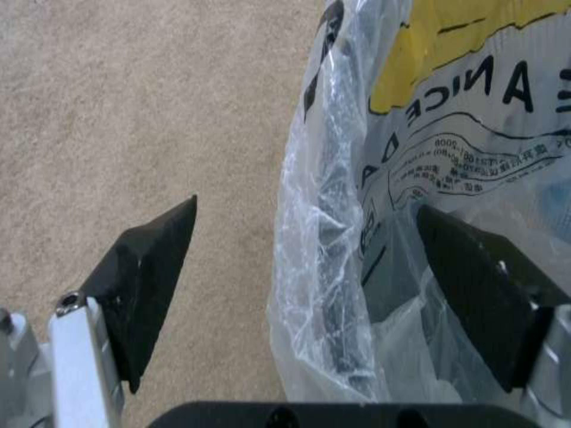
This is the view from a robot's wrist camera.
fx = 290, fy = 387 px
Query: Is it more than 20 cm from the camera to point 52,185? True or false?
Result: true
Query: Is it more than 80 cm from the camera to point 24,52? True or false?
Result: false
Query: Is it more than 18 cm from the camera to point 193,172? True or false?
Result: true
Query: Is it more than 10 cm from the camera to point 529,93? True or false?
Result: true
Query: Is it more than 80 cm from the camera to point 237,19? True or false?
Result: false
Query: Is it more than 16 cm from the camera to point 137,148? True or false?
Result: true
Query: Let me know whether point 30,255 is farther from the camera than 27 cm. True or false?
Result: true
